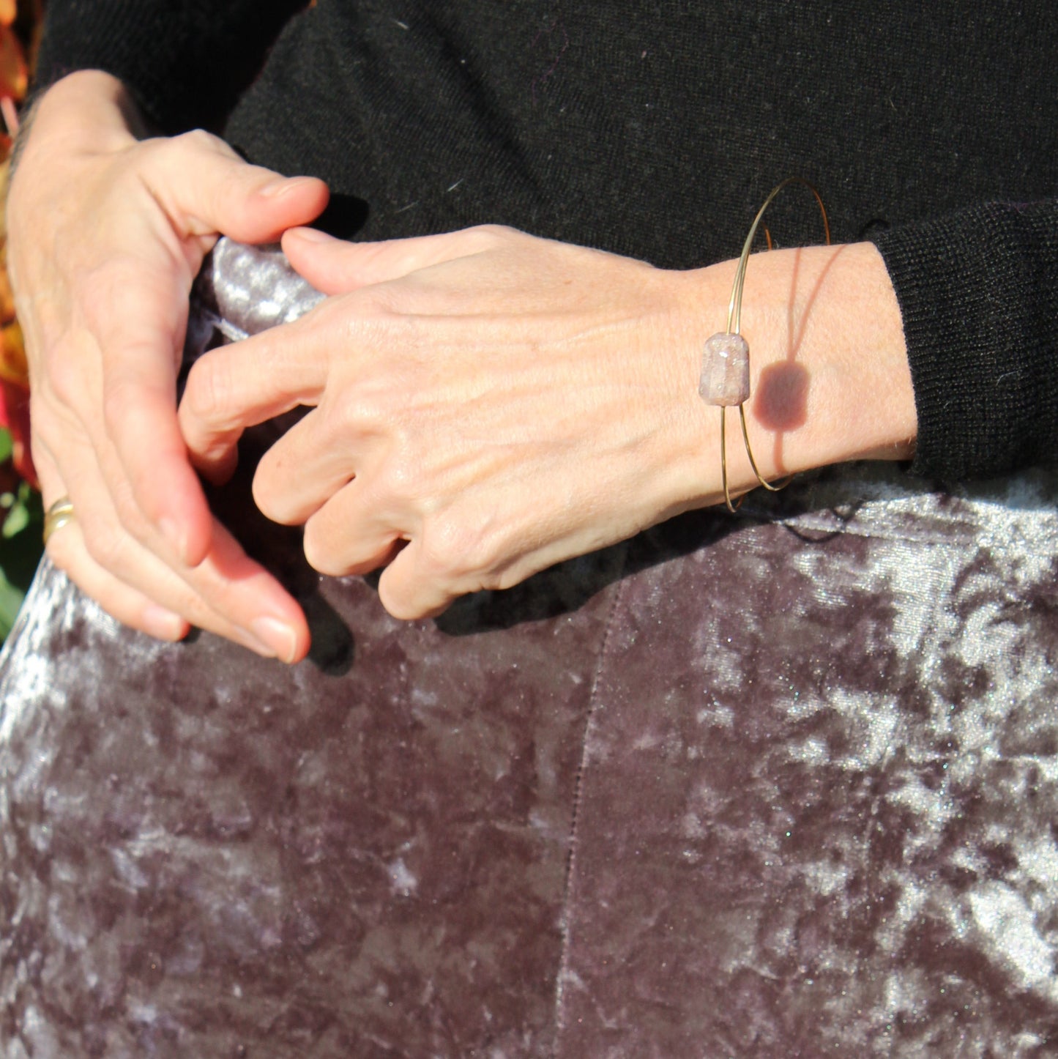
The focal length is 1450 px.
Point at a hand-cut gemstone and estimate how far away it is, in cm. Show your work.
Location: (725, 370)
Edges: (723, 403), (728, 332)
Span in pixels = √((728 − 723)² + (403 − 332)²) = 71 px
Real span ≈ 1.6 cm
Distance from the camera = focal length × real span / span in pixels = 1450 × 1.6 / 71 = 32.7 cm
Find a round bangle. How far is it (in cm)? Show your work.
Location: (736, 355)
Edges: (730, 510), (787, 177)
Span in pixels = √((787 − 730)² + (510 − 177)²) = 338 px
Real span ≈ 7.6 cm
Distance from the camera = focal length × real span / span in pixels = 1450 × 7.6 / 338 = 32.6 cm
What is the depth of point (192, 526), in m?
0.374
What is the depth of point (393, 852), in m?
0.396
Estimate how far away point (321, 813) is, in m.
0.400
